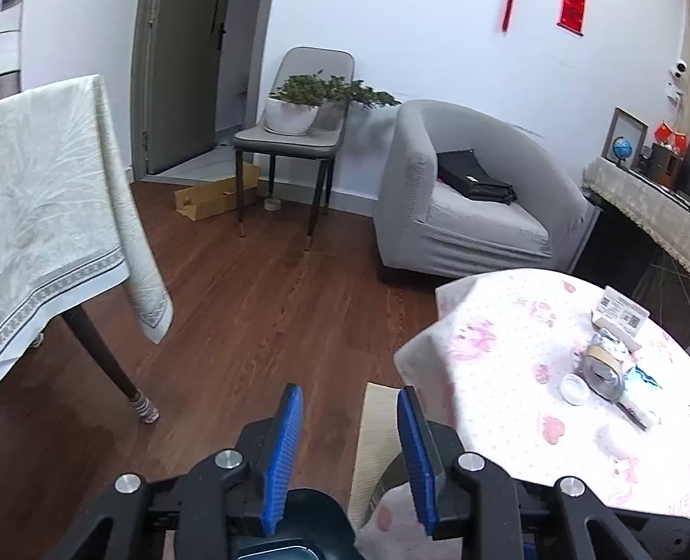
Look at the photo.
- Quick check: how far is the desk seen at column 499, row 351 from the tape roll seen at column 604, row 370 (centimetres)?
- About 11.4cm.
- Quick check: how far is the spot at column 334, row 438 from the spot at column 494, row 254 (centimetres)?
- About 81.0cm.
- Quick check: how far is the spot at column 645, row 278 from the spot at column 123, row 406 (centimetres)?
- About 224.3cm.
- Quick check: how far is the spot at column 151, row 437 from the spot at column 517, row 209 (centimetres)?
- About 142.5cm.
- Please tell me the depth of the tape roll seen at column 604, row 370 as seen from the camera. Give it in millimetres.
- Around 257mm.
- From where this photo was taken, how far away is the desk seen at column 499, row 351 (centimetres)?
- It's roughly 29.5cm from the lens.
